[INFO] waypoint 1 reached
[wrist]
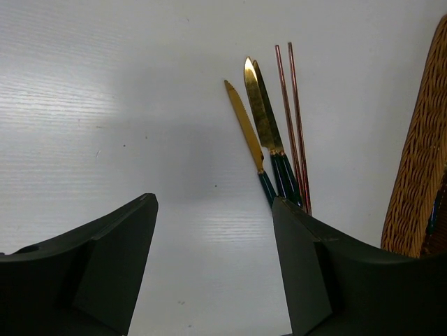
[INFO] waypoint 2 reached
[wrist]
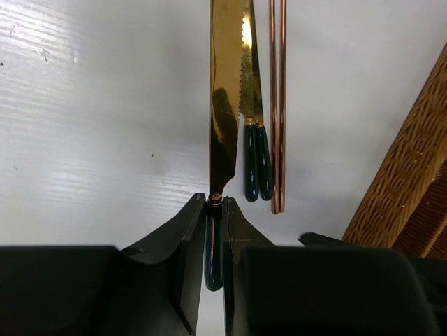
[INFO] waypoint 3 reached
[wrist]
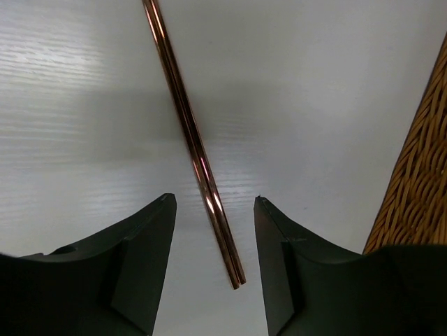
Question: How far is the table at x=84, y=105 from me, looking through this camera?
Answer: Around 5.8 in

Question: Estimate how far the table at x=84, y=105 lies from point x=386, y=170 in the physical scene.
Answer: Around 9.7 in

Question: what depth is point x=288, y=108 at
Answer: Around 7.5 in

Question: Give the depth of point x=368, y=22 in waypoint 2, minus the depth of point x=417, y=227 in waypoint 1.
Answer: -4.6 in

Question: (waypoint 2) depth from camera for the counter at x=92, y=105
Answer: Around 7.7 in

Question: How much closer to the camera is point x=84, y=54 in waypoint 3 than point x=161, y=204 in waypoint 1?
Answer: 6.7 in

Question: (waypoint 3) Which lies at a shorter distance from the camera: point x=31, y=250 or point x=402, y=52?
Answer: Point x=31, y=250

